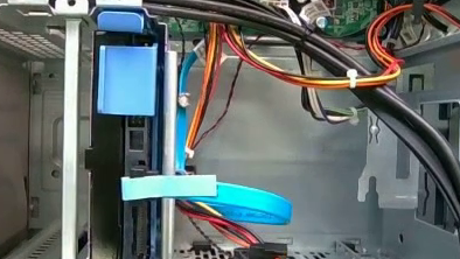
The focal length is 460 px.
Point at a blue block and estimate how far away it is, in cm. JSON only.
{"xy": [126, 83], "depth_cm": 17.4}
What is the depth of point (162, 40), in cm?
18.7
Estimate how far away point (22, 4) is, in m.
0.173
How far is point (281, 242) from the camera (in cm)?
33.3
